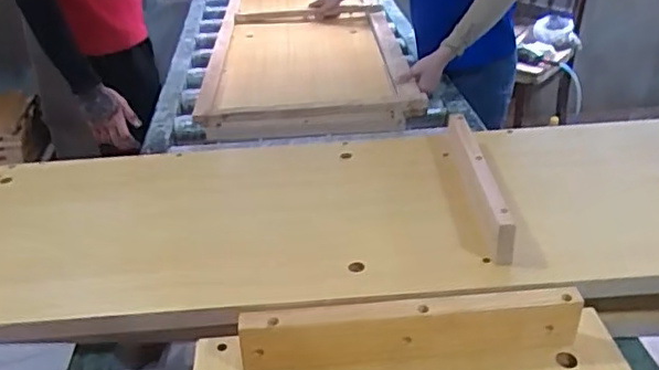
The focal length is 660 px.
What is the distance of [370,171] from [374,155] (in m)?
0.055

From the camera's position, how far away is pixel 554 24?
8.191ft

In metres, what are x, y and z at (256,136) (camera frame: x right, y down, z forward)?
(-0.142, -0.096, 1.286)

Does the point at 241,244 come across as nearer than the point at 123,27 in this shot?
Yes

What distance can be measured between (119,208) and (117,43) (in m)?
0.685

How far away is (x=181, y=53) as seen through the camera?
1.769 meters

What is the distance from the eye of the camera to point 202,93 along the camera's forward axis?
151.1cm

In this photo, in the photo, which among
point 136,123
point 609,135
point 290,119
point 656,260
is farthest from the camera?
point 136,123

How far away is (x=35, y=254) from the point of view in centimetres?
83.9

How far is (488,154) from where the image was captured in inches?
40.93

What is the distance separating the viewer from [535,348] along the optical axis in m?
0.624

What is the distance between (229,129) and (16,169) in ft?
1.266

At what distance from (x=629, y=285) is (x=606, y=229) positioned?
0.286 feet

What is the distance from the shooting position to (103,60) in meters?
1.395

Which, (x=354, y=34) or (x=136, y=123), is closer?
(x=136, y=123)

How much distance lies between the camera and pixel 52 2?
4.279ft

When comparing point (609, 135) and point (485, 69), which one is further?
point (485, 69)

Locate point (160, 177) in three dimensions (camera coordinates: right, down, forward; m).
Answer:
(-0.261, -0.013, 1.022)

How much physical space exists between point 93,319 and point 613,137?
2.562ft

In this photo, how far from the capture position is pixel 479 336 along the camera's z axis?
0.610 metres

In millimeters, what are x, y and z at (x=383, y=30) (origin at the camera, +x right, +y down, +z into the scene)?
(158, -450, 1882)

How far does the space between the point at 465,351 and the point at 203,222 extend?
434mm

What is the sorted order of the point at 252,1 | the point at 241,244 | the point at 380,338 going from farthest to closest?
the point at 252,1
the point at 241,244
the point at 380,338
